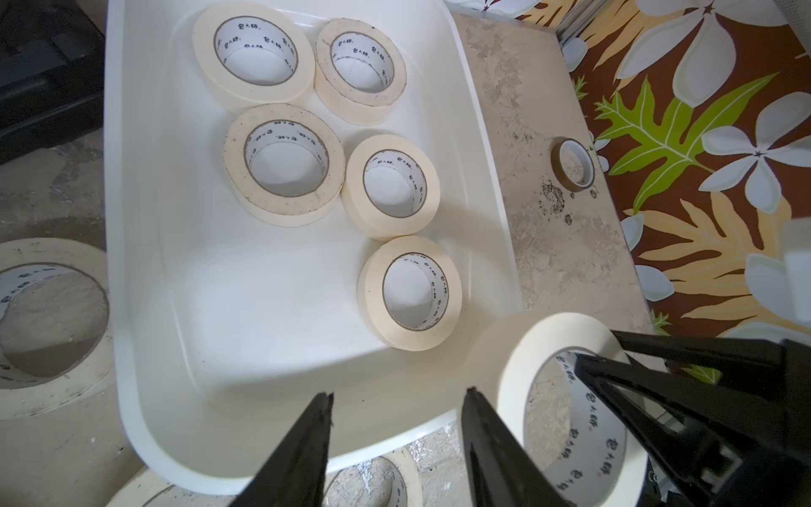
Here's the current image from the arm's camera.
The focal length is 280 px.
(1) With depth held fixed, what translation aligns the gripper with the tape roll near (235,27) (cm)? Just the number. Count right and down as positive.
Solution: -18.1, -15.0
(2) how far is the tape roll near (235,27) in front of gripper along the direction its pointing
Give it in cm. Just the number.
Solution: 31.4
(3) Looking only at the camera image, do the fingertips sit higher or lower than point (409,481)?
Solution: higher
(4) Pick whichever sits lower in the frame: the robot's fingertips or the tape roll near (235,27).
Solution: the robot's fingertips
